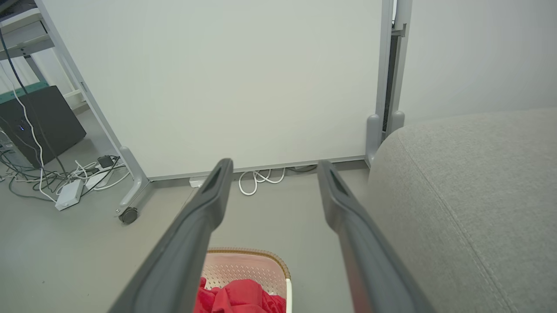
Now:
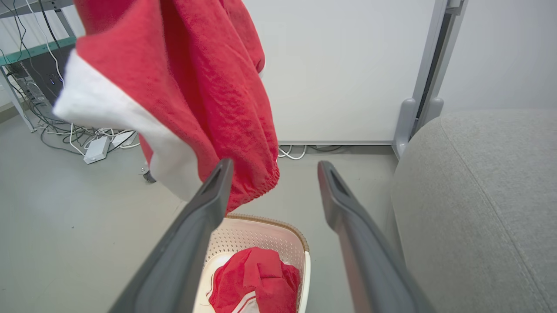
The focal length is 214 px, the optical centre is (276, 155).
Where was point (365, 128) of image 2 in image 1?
[337, 145]
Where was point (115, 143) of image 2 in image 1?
[88, 186]
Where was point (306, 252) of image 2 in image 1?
[287, 279]
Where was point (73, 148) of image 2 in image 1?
[43, 195]
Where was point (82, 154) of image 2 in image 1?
[53, 201]
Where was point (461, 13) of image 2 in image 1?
[405, 34]
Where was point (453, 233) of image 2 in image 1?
[419, 241]
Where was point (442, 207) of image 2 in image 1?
[407, 216]
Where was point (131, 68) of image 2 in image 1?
moved
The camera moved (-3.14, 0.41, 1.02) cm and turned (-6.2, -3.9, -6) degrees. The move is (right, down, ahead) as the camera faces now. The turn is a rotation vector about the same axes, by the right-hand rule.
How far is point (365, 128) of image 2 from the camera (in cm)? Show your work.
Same point in image 1: (337, 145)
Lens distortion: small
With the camera's turn undone = (337, 145) rotated by (6.2, 3.9, 6) degrees = (356, 129)
Shift in x = 356 − 365 = -9 px, too small to triangulate
Depth by eye ≈ 76.1 cm
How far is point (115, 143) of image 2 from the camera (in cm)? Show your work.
Same point in image 1: (88, 186)
Lens distortion: too large to triangulate
Depth by eye ≈ 115.7 cm
